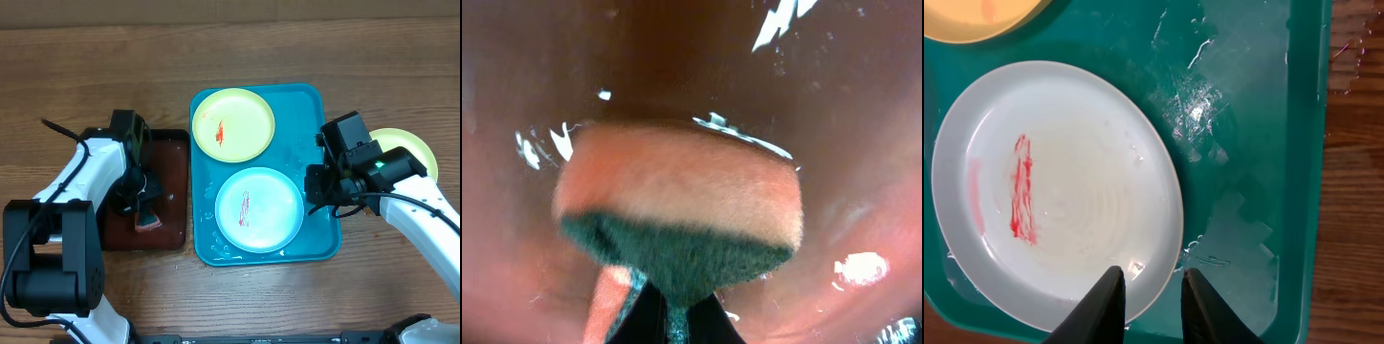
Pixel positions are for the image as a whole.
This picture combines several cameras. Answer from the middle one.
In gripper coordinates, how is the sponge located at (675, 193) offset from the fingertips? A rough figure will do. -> Right: 0 millimetres, up: 31 millimetres and forward: 2 millimetres
